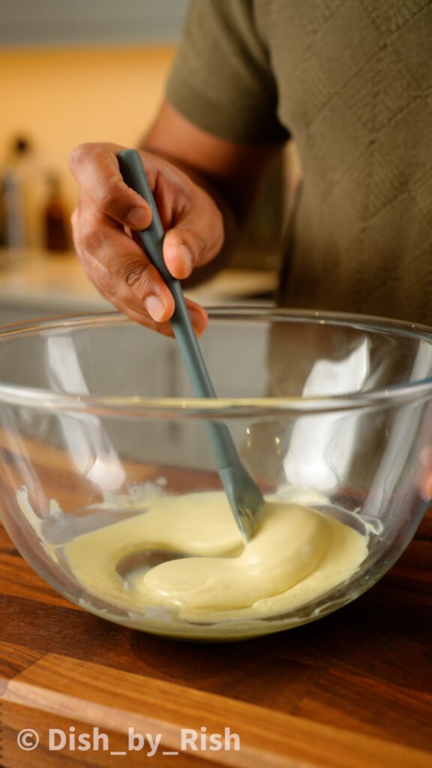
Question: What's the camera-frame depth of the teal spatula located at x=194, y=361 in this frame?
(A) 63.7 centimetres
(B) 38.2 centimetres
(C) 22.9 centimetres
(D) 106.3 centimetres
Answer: (A)

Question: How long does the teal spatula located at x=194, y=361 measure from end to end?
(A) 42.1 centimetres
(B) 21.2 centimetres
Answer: (B)

